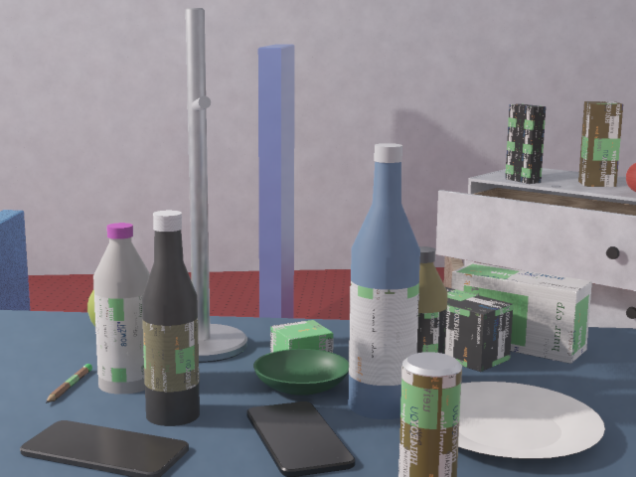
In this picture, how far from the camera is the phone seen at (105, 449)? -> 925 mm
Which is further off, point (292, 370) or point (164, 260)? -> Point (292, 370)
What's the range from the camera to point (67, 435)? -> 955 mm
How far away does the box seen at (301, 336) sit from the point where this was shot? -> 1177 mm
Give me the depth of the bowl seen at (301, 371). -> 1150 mm
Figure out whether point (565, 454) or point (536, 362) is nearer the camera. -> Point (565, 454)
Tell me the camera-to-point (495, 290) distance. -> 1243 mm
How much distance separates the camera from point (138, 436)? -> 955 mm
